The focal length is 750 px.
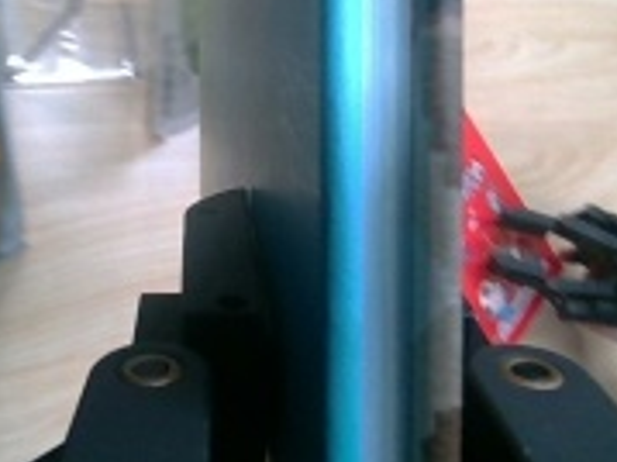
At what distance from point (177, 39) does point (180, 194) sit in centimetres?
9.9

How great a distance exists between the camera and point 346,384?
6.4 cm

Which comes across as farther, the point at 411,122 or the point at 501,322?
the point at 501,322

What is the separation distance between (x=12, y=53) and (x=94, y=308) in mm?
151

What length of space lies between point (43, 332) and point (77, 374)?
3.1 cm

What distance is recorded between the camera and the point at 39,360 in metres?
0.397

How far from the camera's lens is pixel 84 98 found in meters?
0.426

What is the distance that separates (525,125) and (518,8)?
10.4 centimetres

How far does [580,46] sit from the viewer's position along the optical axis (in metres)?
0.733

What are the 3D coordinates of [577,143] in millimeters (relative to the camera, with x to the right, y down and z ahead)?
(241, -80, 715)

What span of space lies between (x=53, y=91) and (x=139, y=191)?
76 mm

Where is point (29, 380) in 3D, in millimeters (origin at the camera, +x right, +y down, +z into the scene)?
(-153, 82, 393)

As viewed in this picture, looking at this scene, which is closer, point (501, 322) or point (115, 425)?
point (115, 425)

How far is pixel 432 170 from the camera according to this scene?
6.4 cm

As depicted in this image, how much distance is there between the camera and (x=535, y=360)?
0.262 ft

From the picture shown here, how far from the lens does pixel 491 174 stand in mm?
623

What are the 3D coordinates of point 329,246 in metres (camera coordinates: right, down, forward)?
(0.002, 0.001, 0.065)

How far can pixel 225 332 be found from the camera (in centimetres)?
8.2

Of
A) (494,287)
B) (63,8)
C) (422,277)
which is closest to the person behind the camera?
(422,277)

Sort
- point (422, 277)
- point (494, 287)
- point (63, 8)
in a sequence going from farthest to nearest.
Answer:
point (494, 287), point (63, 8), point (422, 277)

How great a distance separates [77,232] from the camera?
41.6 centimetres

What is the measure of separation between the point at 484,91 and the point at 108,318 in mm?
379
